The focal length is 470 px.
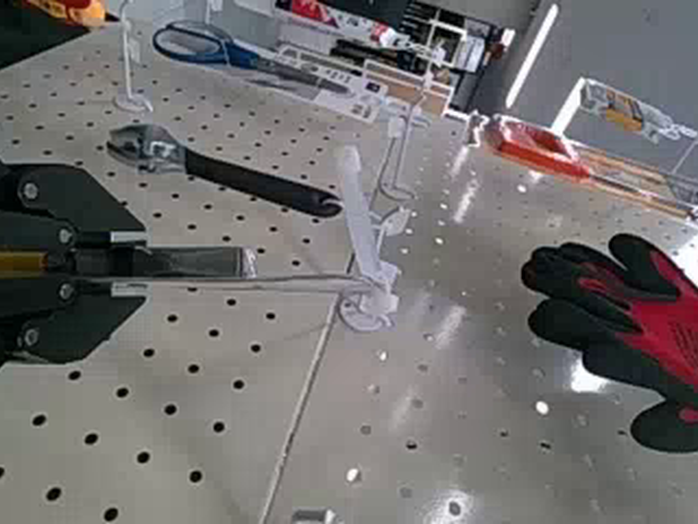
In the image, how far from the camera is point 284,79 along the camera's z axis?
1.329ft

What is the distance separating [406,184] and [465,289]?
14.6 centimetres

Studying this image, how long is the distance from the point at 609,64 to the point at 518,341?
4.21 metres

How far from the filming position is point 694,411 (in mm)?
270

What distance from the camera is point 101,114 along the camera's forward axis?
45.0 cm

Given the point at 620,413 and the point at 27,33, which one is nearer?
the point at 620,413

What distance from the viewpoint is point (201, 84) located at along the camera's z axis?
1.779 feet

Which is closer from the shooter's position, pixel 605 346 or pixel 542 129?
pixel 605 346

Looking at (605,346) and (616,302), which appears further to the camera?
(616,302)

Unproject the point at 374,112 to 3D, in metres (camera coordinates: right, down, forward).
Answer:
(0.021, -0.127, 0.400)

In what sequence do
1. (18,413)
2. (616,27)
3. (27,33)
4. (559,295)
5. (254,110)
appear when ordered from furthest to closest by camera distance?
(616,27) > (27,33) > (254,110) > (559,295) > (18,413)

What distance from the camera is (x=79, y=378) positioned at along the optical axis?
26.0 cm

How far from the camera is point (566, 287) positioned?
278 millimetres

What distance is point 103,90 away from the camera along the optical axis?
481mm

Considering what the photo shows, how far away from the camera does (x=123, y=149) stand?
277 mm

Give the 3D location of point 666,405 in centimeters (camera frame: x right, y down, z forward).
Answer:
(18.4, 8.3, 27.6)

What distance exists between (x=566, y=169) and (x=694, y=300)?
140 millimetres

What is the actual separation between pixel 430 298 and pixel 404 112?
164 mm

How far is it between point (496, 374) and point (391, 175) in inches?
9.40

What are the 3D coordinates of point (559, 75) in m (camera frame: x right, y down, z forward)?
(1.882, -1.675, 4.254)

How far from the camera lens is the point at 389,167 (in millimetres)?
505

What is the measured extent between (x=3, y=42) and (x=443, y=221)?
565 mm

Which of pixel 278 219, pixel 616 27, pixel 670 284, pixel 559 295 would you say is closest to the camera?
pixel 559 295
